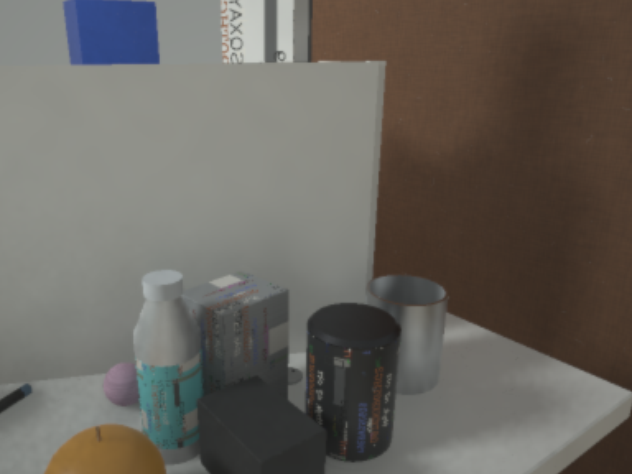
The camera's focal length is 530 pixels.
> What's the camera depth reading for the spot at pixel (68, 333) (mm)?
507 millimetres.
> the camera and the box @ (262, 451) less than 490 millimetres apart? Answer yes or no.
Yes.
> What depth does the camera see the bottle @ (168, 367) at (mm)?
386 millimetres.
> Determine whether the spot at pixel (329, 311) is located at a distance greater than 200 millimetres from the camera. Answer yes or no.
Yes.
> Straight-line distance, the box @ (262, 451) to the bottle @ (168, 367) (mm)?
96 millimetres.
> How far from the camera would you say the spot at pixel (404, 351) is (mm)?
506 millimetres.
